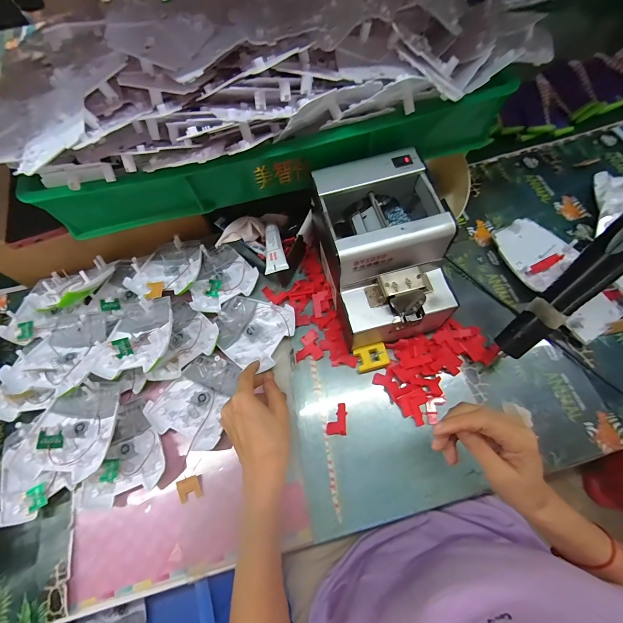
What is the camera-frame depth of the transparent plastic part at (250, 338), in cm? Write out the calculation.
Edges: (215, 321), (295, 321)
Actual size parallel to the image plane ≈ 10.6 cm
Size in pixels = 295 - 215 = 80 px
Focal length ≈ 310 px
Depth = focal length * actual size / size in pixels = 310 * 10.6 / 80 = 41.1 cm
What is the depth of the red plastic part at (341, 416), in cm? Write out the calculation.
Edges: (341, 403), (340, 435)
Actual size parallel to the image plane ≈ 4.0 cm
Size in pixels = sqrt((341 - 340)^2 + (435 - 403)^2) = 32 px
Depth = focal length * actual size / size in pixels = 310 * 4.0 / 32 = 38.8 cm
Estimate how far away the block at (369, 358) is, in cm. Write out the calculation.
Edges: (357, 368), (390, 358)
Actual size parallel to the image plane ≈ 4.4 cm
Size in pixels = sqrt((390 - 357)^2 + (368 - 358)^2) = 34 px
Depth = focal length * actual size / size in pixels = 310 * 4.4 / 34 = 40.1 cm
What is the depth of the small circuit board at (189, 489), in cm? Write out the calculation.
Edges: (177, 493), (201, 483)
Actual size parallel to the image plane ≈ 3.0 cm
Size in pixels = sqrt((201 - 177)^2 + (493 - 483)^2) = 26 px
Depth = focal length * actual size / size in pixels = 310 * 3.0 / 26 = 35.8 cm
